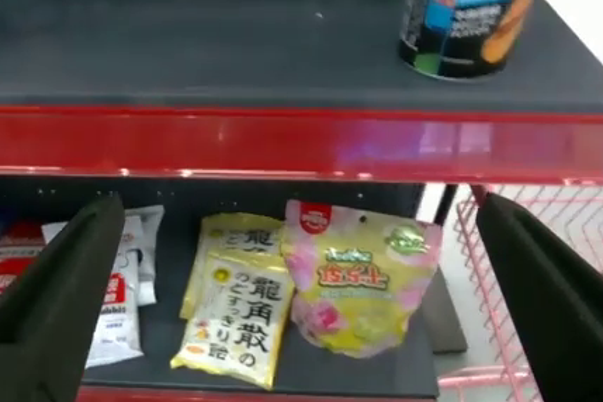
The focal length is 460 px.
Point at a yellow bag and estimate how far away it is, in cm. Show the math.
Pixel: (234, 328)
Edge pixels: (221, 374), (248, 253)
Apparent span = √((248 − 221)² + (374 − 253)²) = 124 px
Actual span ≈ 18.1 cm
Depth = focal length × actual span ÷ apparent span = 460 × 18.1 ÷ 124 = 67.1 cm
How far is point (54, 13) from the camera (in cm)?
35.0
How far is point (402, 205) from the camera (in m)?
0.72
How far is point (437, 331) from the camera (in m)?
1.23
